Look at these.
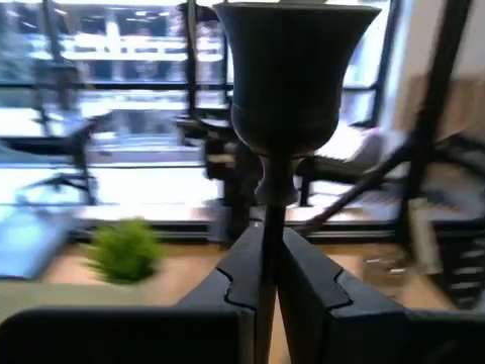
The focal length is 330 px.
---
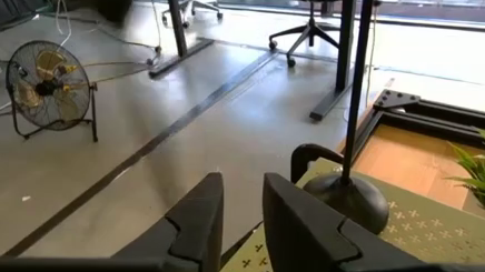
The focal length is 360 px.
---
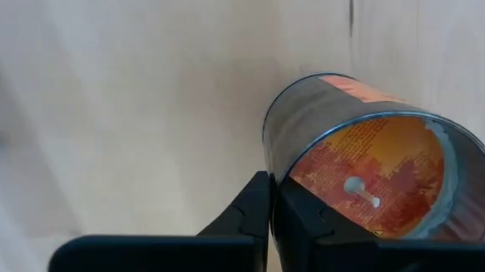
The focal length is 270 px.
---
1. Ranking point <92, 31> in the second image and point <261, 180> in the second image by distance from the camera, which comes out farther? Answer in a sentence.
Of point <92, 31> in the second image and point <261, 180> in the second image, the more remote from the camera is point <92, 31> in the second image.
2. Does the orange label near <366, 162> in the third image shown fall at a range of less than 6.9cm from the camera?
No.
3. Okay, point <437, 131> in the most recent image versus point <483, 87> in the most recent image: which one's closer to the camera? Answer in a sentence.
Looking at point <437, 131> in the most recent image and point <483, 87> in the most recent image, what sits nearer the lens is point <437, 131> in the most recent image.
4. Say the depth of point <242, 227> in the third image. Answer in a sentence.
The distance between the lens and point <242, 227> in the third image is 6.2cm.
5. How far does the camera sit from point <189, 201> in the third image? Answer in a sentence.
Point <189, 201> in the third image is at a depth of 21.8cm.
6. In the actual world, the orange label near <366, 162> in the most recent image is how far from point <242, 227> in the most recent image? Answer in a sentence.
As the crow flies, the orange label near <366, 162> in the most recent image to point <242, 227> in the most recent image is 9.0cm.
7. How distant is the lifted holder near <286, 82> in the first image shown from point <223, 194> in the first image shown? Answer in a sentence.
The distance of point <223, 194> in the first image shown from the lifted holder near <286, 82> in the first image shown is about 59.0cm.
